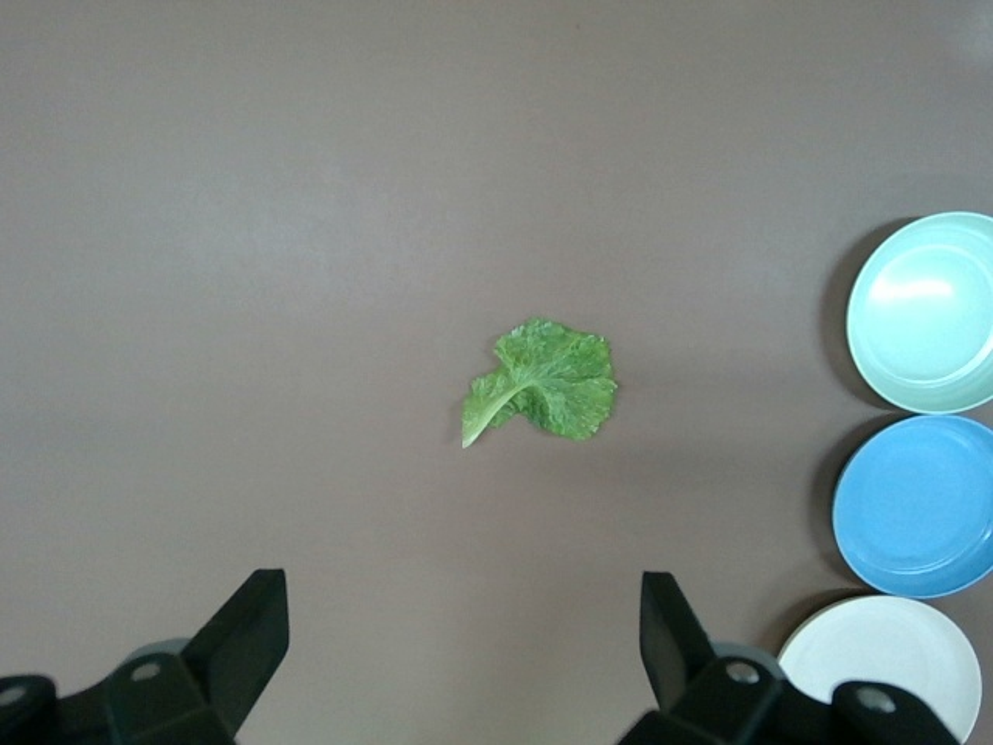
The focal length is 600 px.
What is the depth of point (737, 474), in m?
0.634
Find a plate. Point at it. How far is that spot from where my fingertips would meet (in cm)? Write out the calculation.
Where the fingertips would meet: at (463, 606), depth ≈ 16.4 cm
Plate: at (922, 291), depth ≈ 59.8 cm
Forward = object depth - fingertip depth = 59.8 - 16.4 = 43.4 cm
Right of the fingertips ≈ 43.3 cm
Down from the fingertips ≈ -15.1 cm
Straight-line distance = √(forward² + right² + down²) = √(43.4² + 43.3² + (-15.1)²) = 63.1 cm
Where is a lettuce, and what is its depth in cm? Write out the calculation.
Location: (553, 379)
Edges: (472, 384), (611, 376)
Apparent span = √((611 - 472)² + (384 - 376)²) = 139 px
Physical span ≈ 14.0 cm
Depth = focal length · physical span / apparent span = 600 · 14.0 / 139 = 60.4 cm
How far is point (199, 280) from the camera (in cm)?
60.0
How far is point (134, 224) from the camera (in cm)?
59.2
